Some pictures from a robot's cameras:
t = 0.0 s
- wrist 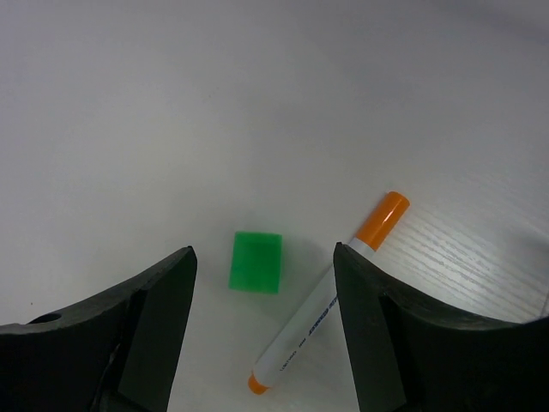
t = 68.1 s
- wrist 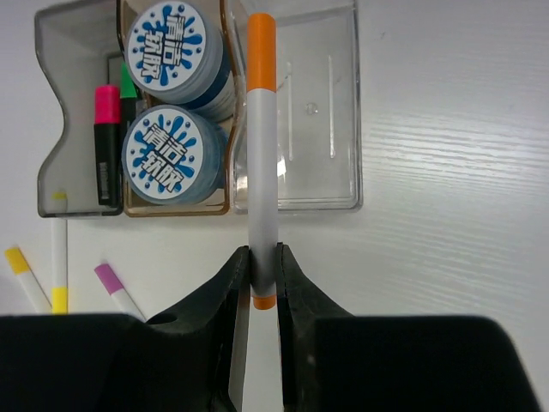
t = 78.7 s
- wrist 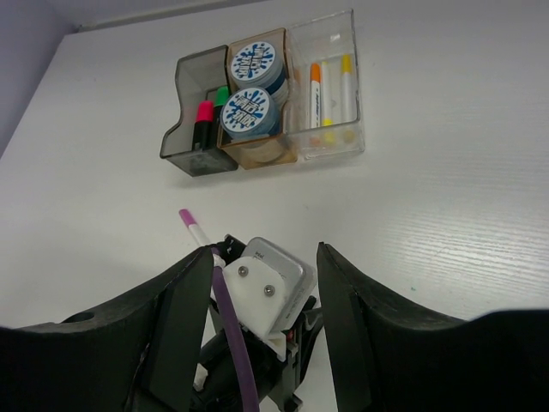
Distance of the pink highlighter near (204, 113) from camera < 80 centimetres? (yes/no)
yes
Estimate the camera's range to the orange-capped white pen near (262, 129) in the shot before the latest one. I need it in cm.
around 13.5 centimetres
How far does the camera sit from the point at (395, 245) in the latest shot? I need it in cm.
around 33.8 centimetres
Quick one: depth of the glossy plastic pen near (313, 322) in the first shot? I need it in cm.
around 17.4 centimetres
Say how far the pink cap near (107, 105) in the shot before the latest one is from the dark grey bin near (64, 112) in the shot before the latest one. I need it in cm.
around 3.4 centimetres
